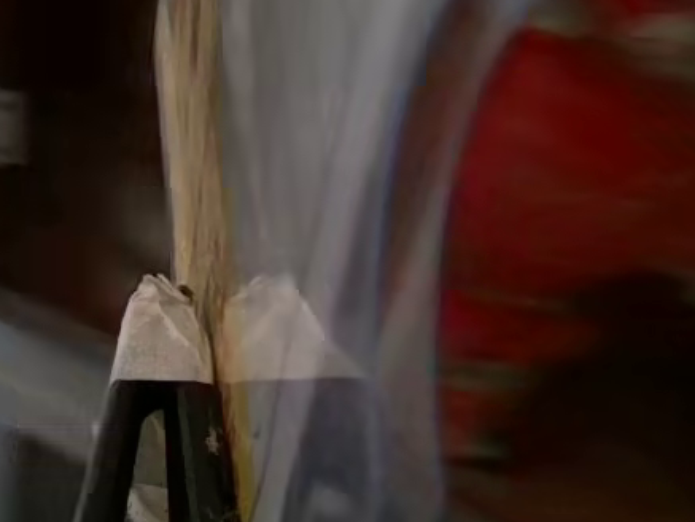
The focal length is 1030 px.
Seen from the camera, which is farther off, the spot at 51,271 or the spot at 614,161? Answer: the spot at 51,271
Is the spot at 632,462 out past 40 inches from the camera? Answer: no
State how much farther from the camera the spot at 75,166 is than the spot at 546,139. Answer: 4.4 inches
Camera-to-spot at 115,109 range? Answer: 17.0 inches
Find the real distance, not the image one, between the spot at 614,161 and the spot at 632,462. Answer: 8.0 inches
